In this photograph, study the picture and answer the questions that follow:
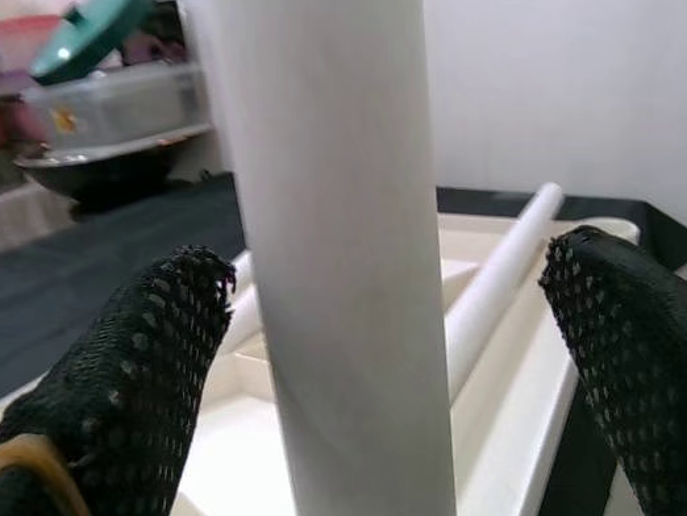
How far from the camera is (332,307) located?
0.091 m

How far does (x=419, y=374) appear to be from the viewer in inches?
3.72

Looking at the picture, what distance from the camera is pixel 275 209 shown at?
0.089m

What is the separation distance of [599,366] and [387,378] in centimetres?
3.3

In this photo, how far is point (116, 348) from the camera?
0.066 metres

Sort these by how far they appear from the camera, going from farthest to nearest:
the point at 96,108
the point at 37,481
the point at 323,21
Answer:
the point at 96,108, the point at 323,21, the point at 37,481

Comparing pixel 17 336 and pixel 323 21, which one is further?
pixel 17 336

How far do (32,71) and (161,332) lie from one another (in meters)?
1.096

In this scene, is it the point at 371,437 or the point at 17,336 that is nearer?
the point at 371,437

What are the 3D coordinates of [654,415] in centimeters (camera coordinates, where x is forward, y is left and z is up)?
(6.8, -4.0, -2.0)

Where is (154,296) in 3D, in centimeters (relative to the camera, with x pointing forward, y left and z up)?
(7.8, 2.8, -0.6)

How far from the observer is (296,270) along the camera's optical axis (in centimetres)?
9.1

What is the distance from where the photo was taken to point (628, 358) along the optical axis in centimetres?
7.3

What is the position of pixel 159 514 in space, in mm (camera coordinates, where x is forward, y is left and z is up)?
(68, 23, -32)

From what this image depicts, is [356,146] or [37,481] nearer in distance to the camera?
[37,481]

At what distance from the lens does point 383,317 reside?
3.63 inches

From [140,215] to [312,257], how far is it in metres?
0.810

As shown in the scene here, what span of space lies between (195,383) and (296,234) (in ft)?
0.092

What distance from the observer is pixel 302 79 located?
3.24 inches

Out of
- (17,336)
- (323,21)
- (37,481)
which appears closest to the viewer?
(37,481)

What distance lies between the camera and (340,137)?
0.278 ft

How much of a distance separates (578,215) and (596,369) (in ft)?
2.180

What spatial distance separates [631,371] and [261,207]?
0.201 ft
